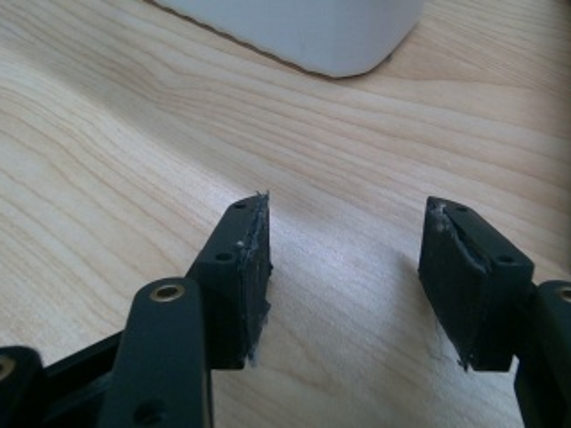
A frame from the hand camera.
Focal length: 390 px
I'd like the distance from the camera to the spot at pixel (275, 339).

10.2 centimeters

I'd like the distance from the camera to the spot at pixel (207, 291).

7.2 centimeters

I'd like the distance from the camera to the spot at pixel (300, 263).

11.3 centimeters

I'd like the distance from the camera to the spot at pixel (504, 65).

15.3 centimeters

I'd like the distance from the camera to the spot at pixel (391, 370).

9.7 centimeters

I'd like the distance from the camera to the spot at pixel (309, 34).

13.5 centimeters

